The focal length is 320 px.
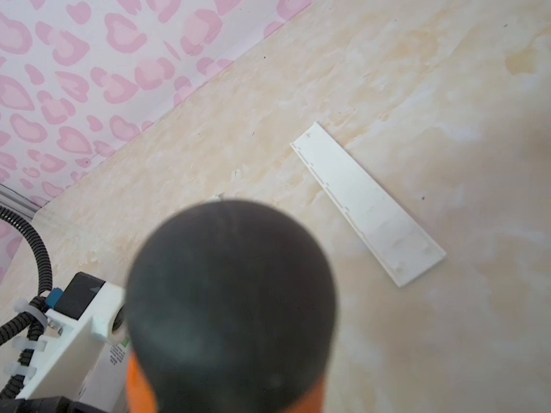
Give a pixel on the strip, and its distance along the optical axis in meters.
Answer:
[367,203], 0.226 meters

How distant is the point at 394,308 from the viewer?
190 mm

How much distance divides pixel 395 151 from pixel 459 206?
5.6 cm

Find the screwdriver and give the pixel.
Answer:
(230,319)

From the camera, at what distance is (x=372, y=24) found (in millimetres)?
318

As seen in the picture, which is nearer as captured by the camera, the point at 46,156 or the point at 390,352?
the point at 390,352

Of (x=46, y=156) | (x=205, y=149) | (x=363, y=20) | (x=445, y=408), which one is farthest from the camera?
(x=46, y=156)

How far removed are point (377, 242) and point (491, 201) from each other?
0.195 ft

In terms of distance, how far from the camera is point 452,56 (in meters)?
0.249

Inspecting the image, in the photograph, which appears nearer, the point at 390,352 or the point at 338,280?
the point at 390,352

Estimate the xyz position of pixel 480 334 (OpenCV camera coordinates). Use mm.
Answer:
(90, 53, 167)

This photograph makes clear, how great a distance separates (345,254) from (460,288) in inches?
2.44

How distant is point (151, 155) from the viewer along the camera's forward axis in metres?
0.468

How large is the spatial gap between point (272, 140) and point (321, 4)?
7.59 inches

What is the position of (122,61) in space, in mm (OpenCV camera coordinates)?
(-255, -226, 483)

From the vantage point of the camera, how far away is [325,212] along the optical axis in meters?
0.244

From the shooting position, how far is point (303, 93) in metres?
0.327

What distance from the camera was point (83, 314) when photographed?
201 millimetres

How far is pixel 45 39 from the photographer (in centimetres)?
44.5
